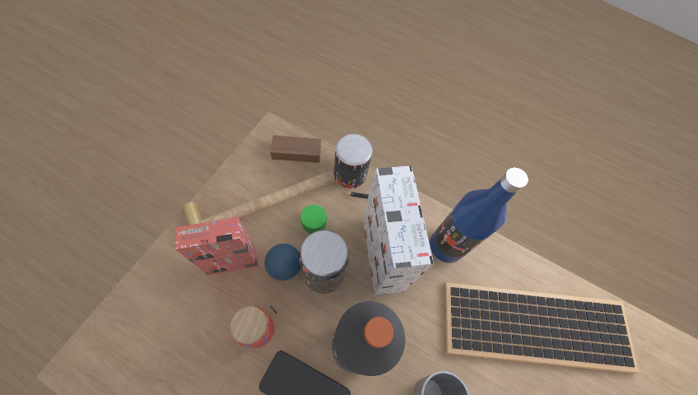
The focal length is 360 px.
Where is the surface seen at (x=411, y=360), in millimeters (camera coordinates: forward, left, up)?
(658, -113, -298)

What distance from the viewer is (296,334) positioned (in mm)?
664

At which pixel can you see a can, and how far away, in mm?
(352,160), 702 mm

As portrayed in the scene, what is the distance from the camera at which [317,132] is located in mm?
1661

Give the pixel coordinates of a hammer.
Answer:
(261, 202)

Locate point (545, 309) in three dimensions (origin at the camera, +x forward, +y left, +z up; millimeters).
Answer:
(697, -380, -216)

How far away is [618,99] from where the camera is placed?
6.135 feet

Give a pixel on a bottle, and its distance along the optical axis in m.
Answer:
[476,217], 0.563 m

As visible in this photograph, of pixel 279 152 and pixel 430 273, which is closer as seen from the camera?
pixel 430 273

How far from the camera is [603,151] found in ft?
5.655

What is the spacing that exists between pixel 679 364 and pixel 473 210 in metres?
0.541

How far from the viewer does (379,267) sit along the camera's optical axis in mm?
622

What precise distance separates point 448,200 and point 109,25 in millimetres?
1911

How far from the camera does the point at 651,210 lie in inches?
63.07

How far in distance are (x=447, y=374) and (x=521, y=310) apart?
22.5 centimetres

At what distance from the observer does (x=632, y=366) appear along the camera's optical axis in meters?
0.663

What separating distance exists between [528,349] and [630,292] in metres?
1.109

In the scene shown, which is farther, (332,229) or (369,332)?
(332,229)

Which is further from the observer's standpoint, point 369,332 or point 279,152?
point 279,152

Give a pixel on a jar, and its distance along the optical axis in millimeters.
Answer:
(252, 327), 576 millimeters

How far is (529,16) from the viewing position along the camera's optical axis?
82.87 inches
